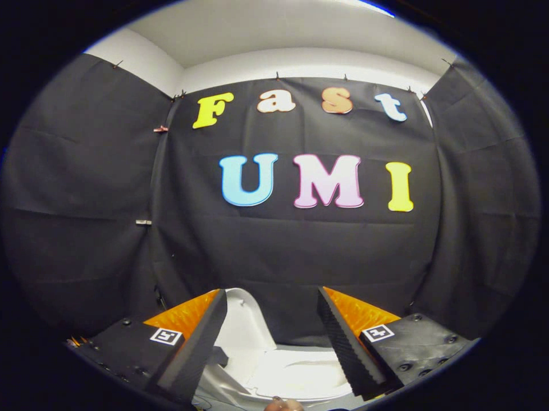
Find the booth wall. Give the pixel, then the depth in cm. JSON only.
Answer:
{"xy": [290, 251], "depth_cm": 87.4}

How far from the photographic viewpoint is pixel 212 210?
94.8cm

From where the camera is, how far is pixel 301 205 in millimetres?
903

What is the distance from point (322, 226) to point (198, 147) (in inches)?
35.73

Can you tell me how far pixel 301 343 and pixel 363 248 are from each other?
77.7 centimetres

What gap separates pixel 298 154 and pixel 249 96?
673 mm

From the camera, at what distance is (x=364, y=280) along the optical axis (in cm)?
81.7

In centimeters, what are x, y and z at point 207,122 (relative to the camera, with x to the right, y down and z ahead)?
(-45.3, -65.9, 111.2)

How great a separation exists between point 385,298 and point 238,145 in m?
1.319

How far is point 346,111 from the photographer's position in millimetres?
986

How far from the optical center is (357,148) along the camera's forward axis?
0.931 metres

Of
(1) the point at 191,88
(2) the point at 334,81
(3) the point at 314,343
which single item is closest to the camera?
(3) the point at 314,343

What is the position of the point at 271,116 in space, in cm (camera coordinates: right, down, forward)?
(-1.8, -63.3, 104.2)

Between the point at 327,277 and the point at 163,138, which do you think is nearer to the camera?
the point at 327,277

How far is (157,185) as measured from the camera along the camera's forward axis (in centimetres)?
102.3

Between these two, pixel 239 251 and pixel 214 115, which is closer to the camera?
pixel 239 251

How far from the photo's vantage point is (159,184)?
102.8cm

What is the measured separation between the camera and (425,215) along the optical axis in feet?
2.652
